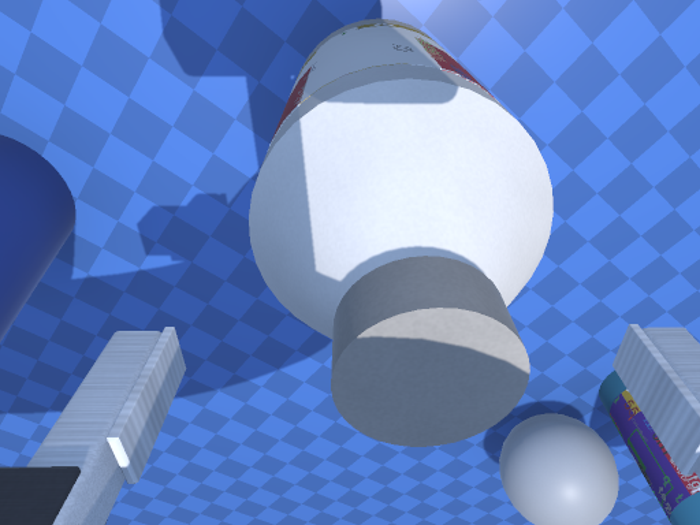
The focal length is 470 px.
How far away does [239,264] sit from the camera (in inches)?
9.13

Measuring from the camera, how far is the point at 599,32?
17.6 centimetres

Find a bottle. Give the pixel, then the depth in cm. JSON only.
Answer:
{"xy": [394, 198], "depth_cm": 8.0}

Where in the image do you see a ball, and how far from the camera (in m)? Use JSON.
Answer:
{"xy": [558, 473], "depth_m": 0.245}

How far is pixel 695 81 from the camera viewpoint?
7.28 inches

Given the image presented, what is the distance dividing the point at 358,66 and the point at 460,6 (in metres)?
0.091

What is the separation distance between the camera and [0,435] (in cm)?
30.0

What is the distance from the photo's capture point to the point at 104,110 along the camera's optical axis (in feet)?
0.629

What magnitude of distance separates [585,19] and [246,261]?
0.575ft

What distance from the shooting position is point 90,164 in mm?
204

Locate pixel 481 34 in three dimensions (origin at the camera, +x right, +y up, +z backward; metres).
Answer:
(0.050, 0.086, -0.176)

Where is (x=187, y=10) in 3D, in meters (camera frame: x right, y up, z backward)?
(-0.058, 0.090, -0.173)

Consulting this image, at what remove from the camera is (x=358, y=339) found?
0.064 m

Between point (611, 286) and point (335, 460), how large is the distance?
20.9 cm

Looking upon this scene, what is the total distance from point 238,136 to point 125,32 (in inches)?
2.05

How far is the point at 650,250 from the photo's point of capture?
0.749 feet
